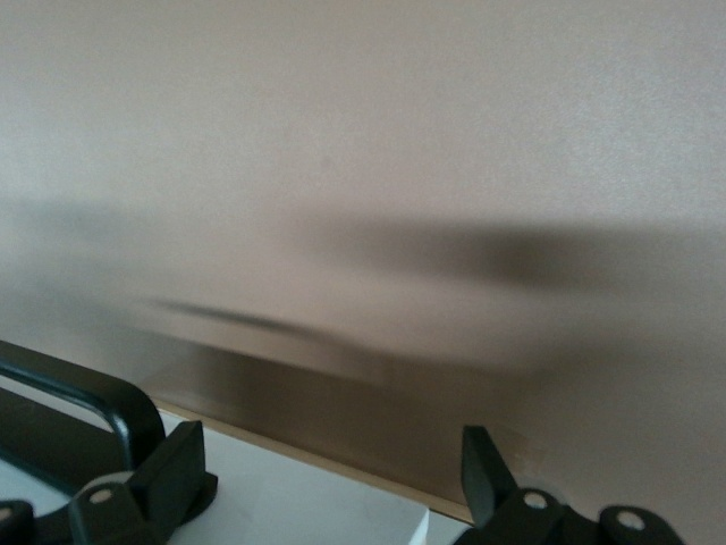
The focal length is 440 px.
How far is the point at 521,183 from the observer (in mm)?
216

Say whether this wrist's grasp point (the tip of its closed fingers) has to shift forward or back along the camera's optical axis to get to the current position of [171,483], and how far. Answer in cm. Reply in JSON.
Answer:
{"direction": "back", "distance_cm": 3.8}

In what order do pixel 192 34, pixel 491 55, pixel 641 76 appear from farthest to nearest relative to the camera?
pixel 192 34
pixel 491 55
pixel 641 76

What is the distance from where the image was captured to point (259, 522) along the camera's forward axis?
0.24m

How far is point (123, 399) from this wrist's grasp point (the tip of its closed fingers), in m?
0.10

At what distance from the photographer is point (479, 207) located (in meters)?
0.23

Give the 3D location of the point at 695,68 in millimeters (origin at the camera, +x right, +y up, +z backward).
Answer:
(135, 84, -178)

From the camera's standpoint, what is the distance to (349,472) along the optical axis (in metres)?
0.29

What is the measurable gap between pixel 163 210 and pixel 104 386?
181 millimetres

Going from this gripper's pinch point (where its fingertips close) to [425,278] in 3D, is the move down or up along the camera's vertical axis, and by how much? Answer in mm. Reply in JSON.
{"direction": "up", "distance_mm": 57}

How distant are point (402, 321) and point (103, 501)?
17.9 centimetres

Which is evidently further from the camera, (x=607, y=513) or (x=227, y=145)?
(x=227, y=145)

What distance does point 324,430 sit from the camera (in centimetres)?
30.0

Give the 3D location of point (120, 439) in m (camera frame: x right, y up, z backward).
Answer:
(-0.099, -0.067, -0.176)

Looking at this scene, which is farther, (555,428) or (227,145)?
(227,145)

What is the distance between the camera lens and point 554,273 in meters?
0.22

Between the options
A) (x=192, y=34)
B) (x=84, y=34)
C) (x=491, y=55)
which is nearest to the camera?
(x=491, y=55)

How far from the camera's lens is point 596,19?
0.19 m

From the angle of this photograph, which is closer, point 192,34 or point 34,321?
point 192,34

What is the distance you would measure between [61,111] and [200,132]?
0.17 m

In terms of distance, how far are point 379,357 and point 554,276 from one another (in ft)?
0.37

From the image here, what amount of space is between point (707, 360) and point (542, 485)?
10.3 cm

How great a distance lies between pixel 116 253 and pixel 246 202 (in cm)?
15.4

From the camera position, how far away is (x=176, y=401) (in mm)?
367

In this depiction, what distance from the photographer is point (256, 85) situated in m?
0.28

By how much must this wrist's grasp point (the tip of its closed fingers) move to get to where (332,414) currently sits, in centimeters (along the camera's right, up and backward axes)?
(-1.1, -3.5, -13.0)

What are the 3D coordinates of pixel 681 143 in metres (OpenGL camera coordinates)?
(0.134, 0.055, -0.184)
